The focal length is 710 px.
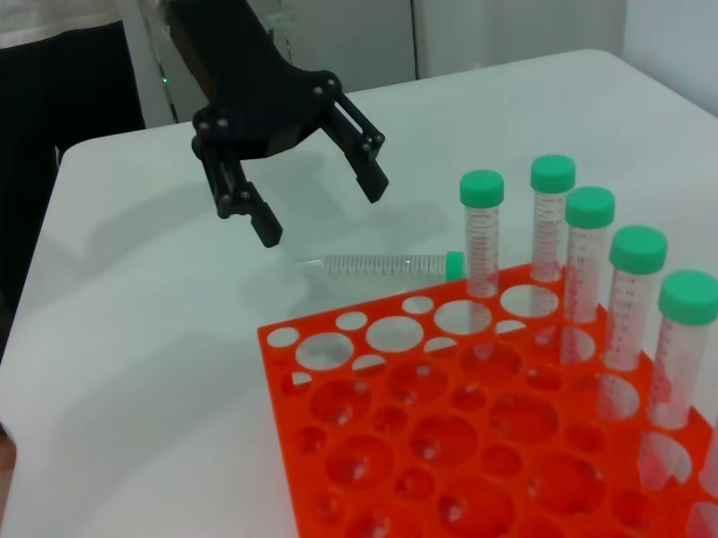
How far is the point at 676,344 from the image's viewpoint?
270mm

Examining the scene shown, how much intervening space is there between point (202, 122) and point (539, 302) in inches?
8.14

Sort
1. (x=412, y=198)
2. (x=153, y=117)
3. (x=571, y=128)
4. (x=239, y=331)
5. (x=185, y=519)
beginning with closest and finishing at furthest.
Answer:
(x=185, y=519), (x=239, y=331), (x=412, y=198), (x=571, y=128), (x=153, y=117)

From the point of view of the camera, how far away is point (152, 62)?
209.8cm

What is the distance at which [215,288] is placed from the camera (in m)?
0.519

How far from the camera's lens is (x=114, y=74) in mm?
1310

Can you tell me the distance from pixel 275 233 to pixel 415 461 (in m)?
0.169

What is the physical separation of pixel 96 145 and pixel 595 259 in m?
0.575

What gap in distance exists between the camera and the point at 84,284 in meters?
0.538

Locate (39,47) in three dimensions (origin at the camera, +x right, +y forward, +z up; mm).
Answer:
(-518, 1168, 359)

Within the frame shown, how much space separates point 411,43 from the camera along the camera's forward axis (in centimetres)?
203.1

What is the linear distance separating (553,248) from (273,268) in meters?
0.231

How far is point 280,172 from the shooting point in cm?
66.1

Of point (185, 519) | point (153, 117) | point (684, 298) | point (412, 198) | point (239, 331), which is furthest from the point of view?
point (153, 117)

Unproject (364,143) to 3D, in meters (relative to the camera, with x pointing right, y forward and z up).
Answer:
(0.003, 0.424, 0.075)

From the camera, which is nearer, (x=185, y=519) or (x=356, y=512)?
(x=356, y=512)

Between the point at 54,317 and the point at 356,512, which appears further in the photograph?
the point at 54,317

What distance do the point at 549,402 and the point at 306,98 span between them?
212mm

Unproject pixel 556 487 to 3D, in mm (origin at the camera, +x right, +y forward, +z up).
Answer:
(82, 294, -90)

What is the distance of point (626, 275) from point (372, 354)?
0.418 feet

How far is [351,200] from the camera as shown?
23.91 inches

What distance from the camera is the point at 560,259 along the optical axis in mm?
381

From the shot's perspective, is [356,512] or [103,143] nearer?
[356,512]
